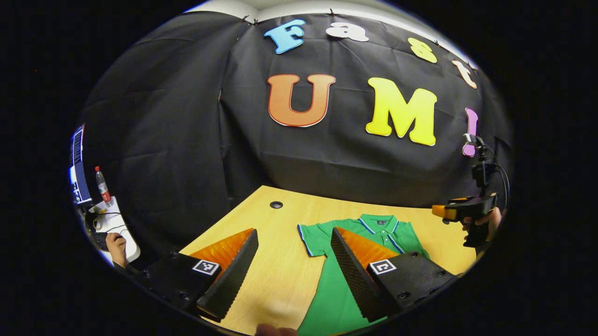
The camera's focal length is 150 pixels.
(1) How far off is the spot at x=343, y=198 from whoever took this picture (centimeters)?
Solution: 64.4 cm.
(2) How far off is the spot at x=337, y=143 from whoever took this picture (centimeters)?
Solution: 57.1 cm.
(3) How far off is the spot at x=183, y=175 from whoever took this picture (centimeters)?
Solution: 53.5 cm.
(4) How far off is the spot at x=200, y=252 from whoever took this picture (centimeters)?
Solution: 8.1 cm.
